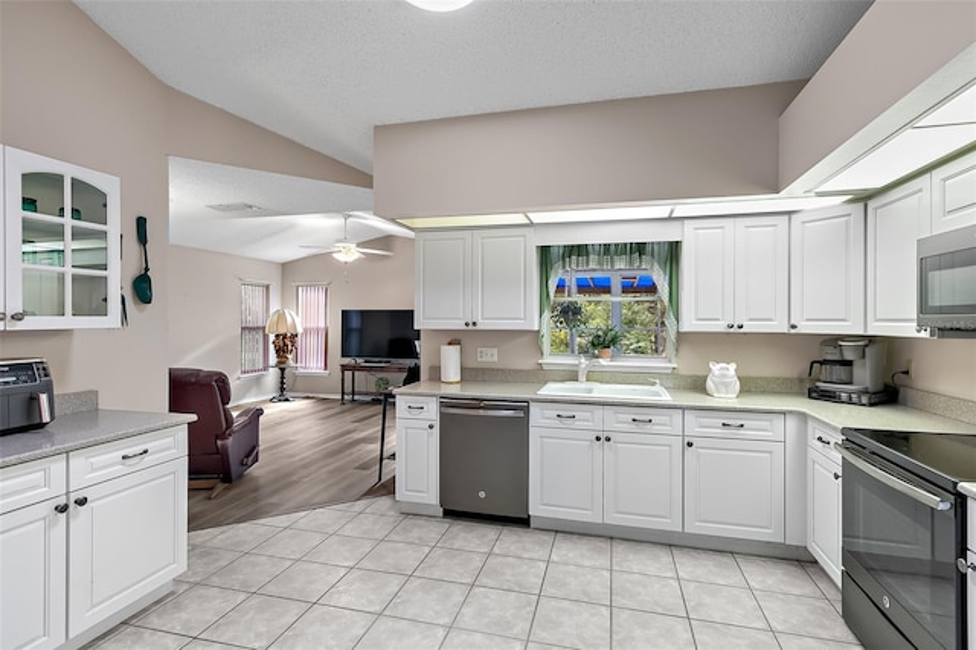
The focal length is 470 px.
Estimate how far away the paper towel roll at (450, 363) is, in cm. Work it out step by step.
Edge pixels: (450, 344), (450, 383)
True size ≈ 30.6 cm
Apparent size = 383 − 344 = 39 px
Distance from the camera = focal length × true size ÷ apparent size = 470 × 30.6 ÷ 39 = 368.8 cm
